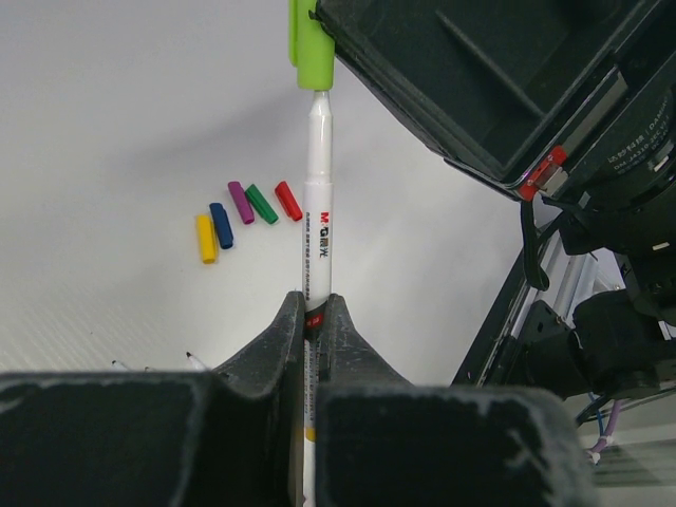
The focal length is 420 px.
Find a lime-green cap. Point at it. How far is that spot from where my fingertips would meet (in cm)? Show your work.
Where the fingertips would meet: at (340, 308), depth ~ 14.9 cm
Lime-green cap: at (311, 47), depth ~ 11.9 cm
Forward = object depth - fingertip depth = 11.9 - 14.9 = -3.0 cm
Right of the fingertips ~ -0.9 cm
Down from the fingertips ~ -7.9 cm
Total distance = sqrt(forward**2 + right**2 + down**2) = sqrt((-3.0)**2 + (-0.9)**2 + (-7.9)**2) = 8.5 cm
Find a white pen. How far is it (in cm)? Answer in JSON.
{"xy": [318, 195], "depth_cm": 13.0}
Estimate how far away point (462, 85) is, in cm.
12.9
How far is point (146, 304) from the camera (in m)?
0.30
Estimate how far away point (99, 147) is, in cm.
34.3
